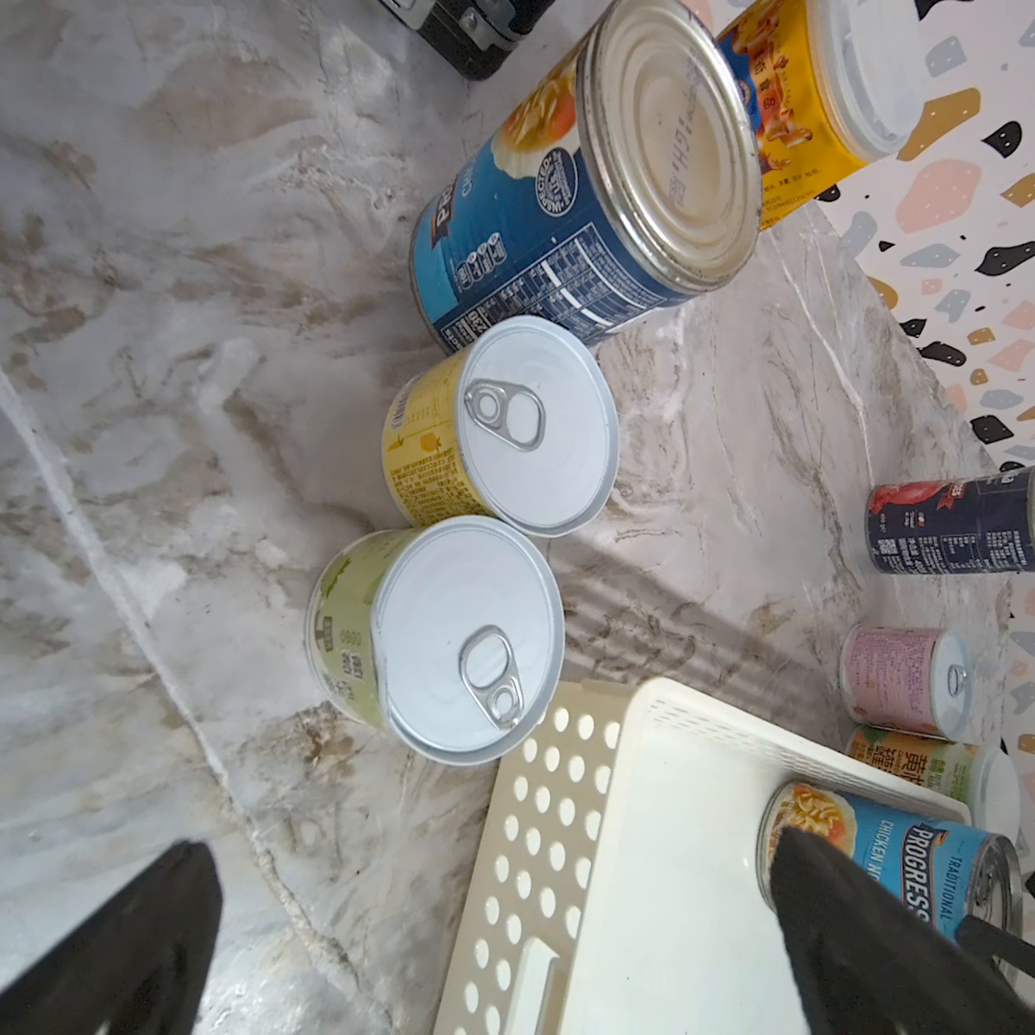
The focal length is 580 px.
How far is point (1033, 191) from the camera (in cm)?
44.2
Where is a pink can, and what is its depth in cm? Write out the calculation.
Pixel: (906, 670)
Edges: (839, 678), (972, 686)
Span in the image = sqrt((972 - 839)**2 + (686 - 678)**2) = 133 px
True span ~ 9.7 cm
Depth = focal length * true span / span in the image = 580 * 9.7 / 133 = 42.3 cm
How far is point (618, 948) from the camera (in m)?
0.299
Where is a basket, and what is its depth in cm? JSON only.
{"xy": [555, 929], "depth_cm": 19.5}
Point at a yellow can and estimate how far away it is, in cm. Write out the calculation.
Pixel: (825, 59)
Edges: (750, 117), (922, 77)
Span in the image = sqrt((922 - 750)**2 + (117 - 77)**2) = 177 px
True span ~ 6.2 cm
Depth = focal length * true span / span in the image = 580 * 6.2 / 177 = 20.3 cm
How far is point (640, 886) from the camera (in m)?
0.310
